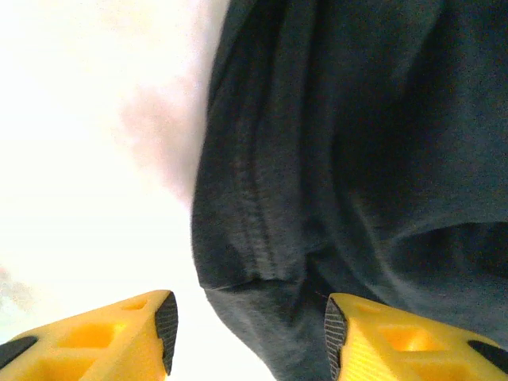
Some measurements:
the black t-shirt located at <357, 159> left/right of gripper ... right
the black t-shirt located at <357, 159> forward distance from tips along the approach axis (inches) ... 1.9
